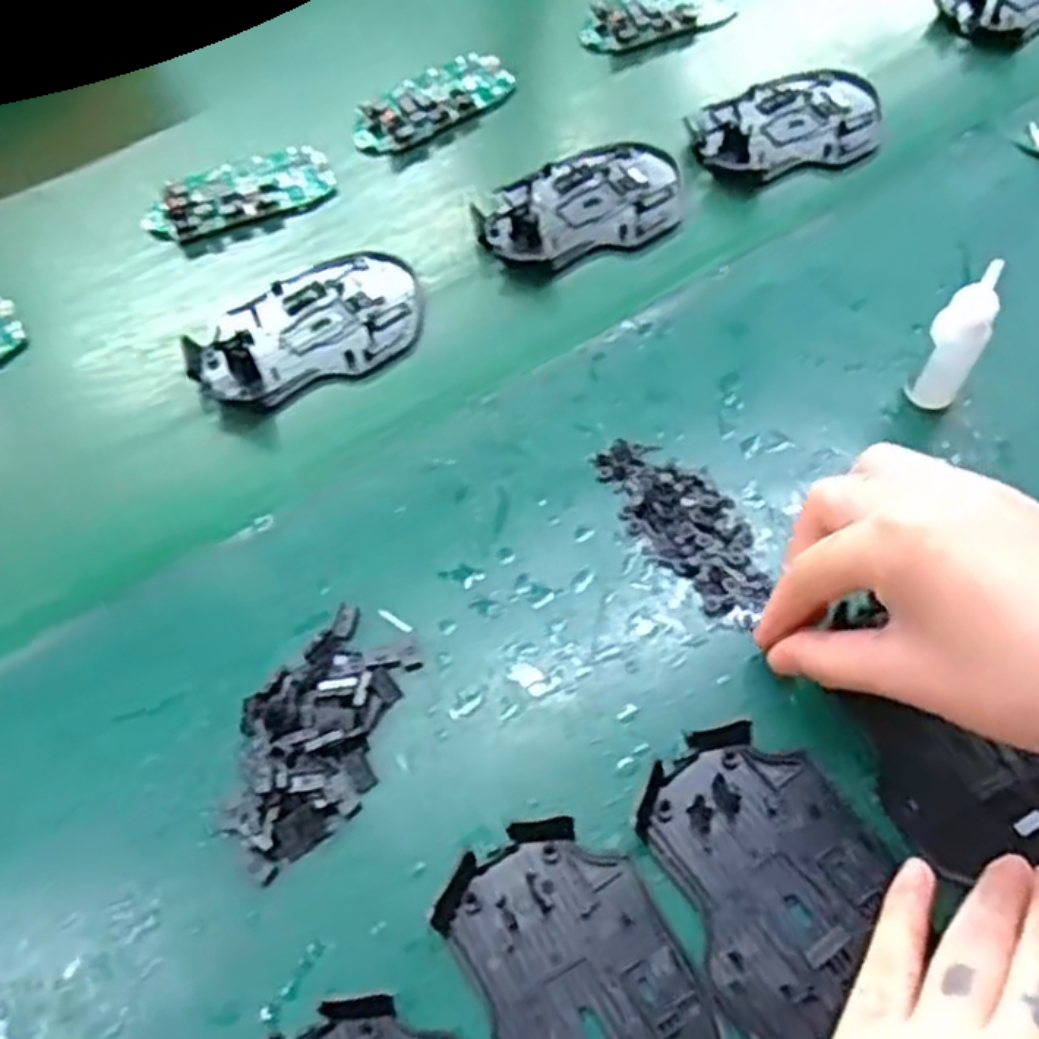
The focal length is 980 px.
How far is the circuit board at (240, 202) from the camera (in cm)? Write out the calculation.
Opposite edges: (140, 224), (333, 170)
Real size ≈ 10.6 cm
Apparent size = √((333 - 140)² + (224 - 170)²) = 200 px
Distance from the camera = focal length × real size / apparent size = 980 × 10.6 / 200 = 51.9 cm
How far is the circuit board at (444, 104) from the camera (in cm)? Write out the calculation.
Opposite edges: (354, 145), (504, 66)
Real size ≈ 9.6 cm
Apparent size = √((504 - 354)² + (145 - 66)²) = 170 px
Distance from the camera = focal length × real size / apparent size = 980 × 9.6 / 170 = 55.3 cm
